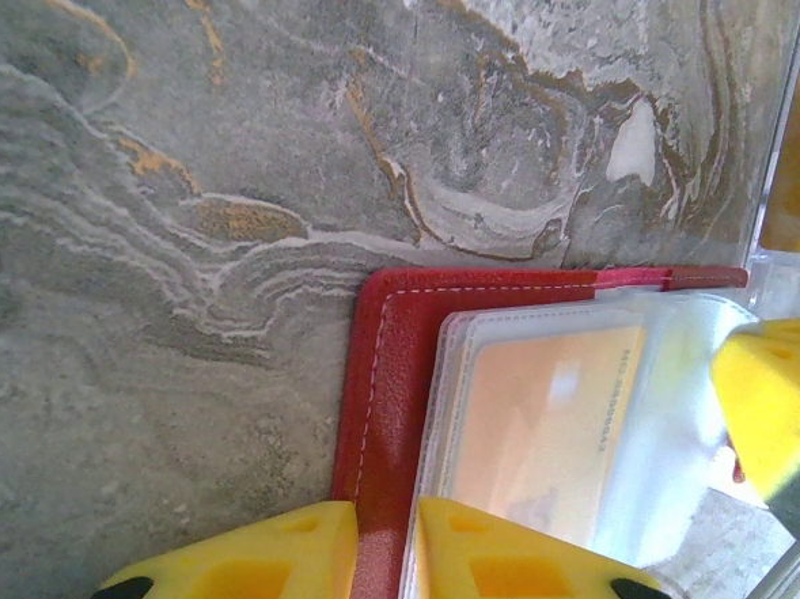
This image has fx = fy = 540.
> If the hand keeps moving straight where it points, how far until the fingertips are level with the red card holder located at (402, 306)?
0.8 centimeters
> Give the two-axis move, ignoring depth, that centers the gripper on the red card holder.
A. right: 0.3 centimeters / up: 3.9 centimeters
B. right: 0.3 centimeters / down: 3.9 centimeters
A
